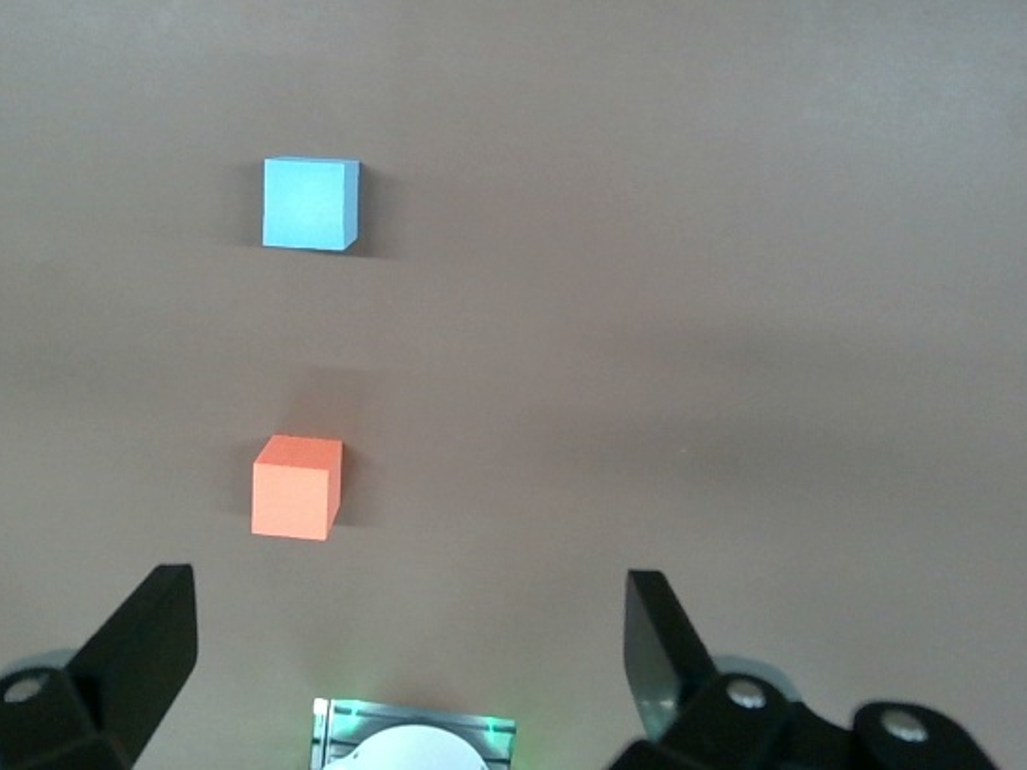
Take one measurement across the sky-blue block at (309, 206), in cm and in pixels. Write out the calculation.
Real size ≈ 6.2 cm
Endpoints: (308, 247), (312, 159)
Size in pixels = √((312 − 308)² + (247 − 159)²) = 88 px
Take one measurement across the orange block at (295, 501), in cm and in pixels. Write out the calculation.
Real size ≈ 8.0 cm
Endpoints: (294, 537), (299, 438)
Size in pixels = √((299 − 294)² + (537 − 438)²) = 99 px
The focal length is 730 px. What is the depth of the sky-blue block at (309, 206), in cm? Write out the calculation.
Distance = focal length × real size / size in pixels = 730 × 6.2 / 88 = 51.4 cm
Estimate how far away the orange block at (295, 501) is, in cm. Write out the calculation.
Distance = focal length × real size / size in pixels = 730 × 8.0 / 99 = 59.0 cm
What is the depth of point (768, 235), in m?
0.582
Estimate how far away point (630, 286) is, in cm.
59.5
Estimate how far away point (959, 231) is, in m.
0.579
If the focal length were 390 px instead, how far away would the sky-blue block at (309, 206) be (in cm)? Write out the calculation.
Distance = focal length × real size / size in pixels = 390 × 6.2 / 88 = 27.5 cm
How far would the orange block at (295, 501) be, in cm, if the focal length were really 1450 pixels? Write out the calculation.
Distance = focal length × real size / size in pixels = 1450 × 8.0 / 99 = 117.2 cm
